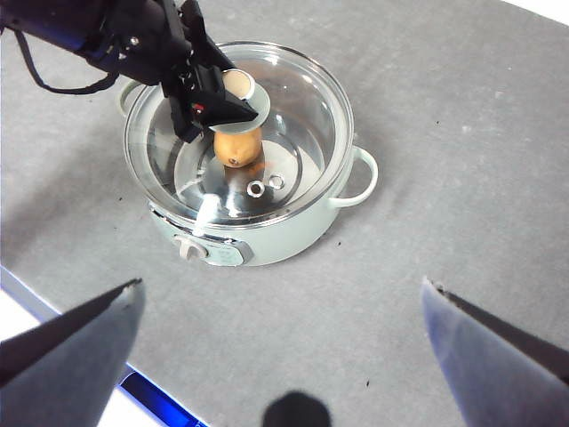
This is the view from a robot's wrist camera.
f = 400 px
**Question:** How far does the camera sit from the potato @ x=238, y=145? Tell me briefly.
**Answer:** The depth of the potato @ x=238, y=145 is 44.2 cm.

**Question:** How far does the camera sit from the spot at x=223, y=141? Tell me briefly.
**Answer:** The depth of the spot at x=223, y=141 is 44.2 cm.

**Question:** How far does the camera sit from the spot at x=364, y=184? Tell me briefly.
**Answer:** The depth of the spot at x=364, y=184 is 54.9 cm.

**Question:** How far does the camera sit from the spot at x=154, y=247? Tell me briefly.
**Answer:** The depth of the spot at x=154, y=247 is 51.6 cm.

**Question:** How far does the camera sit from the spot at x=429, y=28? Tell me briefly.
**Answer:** The depth of the spot at x=429, y=28 is 66.0 cm.

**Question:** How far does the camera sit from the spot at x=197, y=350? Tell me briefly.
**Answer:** The depth of the spot at x=197, y=350 is 46.6 cm.

